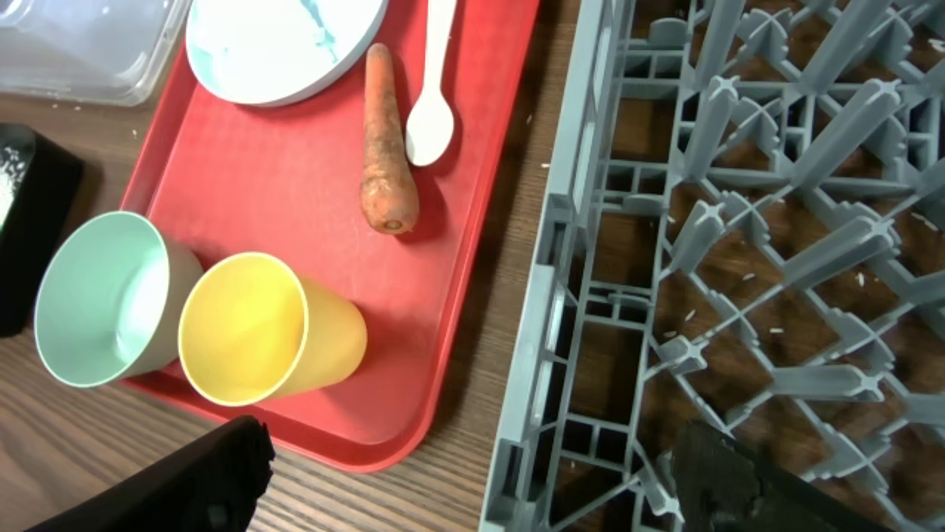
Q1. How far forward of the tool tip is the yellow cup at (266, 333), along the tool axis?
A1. About 17.4cm along the axis.

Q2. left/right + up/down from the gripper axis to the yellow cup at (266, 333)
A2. Move the gripper 12.3cm to the left and 8.7cm down.

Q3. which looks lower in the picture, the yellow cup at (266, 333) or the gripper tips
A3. The gripper tips are lower in the picture.

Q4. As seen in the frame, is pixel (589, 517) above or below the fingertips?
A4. In the frame, pixel (589, 517) is below the fingertips.

